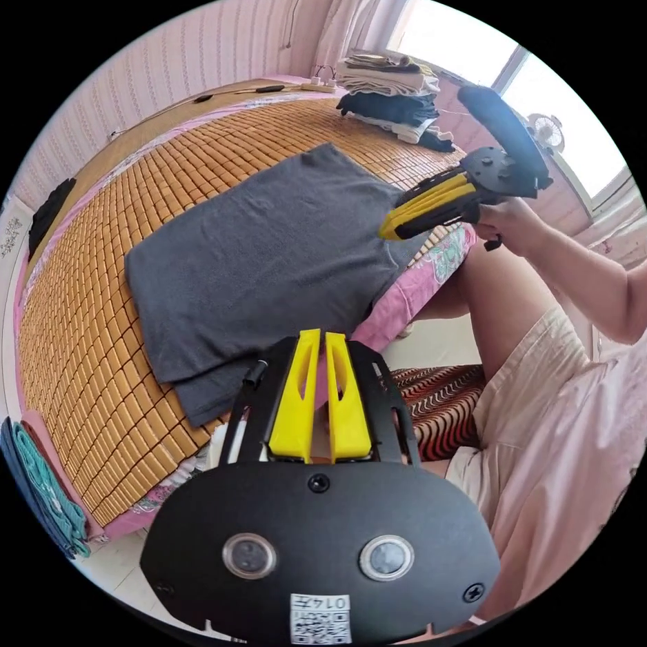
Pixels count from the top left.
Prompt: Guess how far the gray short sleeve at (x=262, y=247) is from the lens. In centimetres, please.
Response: Looks like 29.0 centimetres.

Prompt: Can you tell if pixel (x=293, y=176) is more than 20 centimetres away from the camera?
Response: yes

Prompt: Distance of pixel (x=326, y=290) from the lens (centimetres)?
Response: The camera is 28.4 centimetres from pixel (x=326, y=290).

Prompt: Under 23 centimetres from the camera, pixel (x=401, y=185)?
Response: no

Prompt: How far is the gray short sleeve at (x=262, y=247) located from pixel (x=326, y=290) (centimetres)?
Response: It's about 12.6 centimetres.

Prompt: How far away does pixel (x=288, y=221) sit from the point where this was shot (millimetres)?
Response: It's roughly 309 millimetres from the lens.

